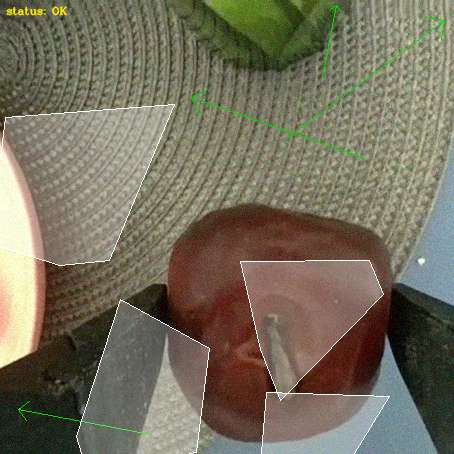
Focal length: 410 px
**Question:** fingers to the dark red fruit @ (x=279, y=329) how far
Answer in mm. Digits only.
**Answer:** 21

